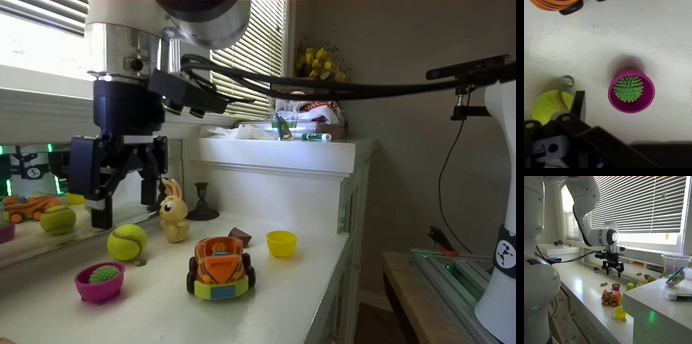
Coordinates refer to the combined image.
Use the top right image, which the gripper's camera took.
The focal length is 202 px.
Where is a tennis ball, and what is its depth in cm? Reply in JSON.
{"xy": [550, 106], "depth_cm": 24.5}
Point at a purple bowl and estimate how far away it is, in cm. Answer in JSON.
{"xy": [648, 101], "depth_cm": 26.3}
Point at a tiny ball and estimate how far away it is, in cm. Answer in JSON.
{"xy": [628, 88], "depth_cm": 26.4}
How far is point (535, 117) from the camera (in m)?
0.25
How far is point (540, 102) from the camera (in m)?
0.25
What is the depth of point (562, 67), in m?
0.28
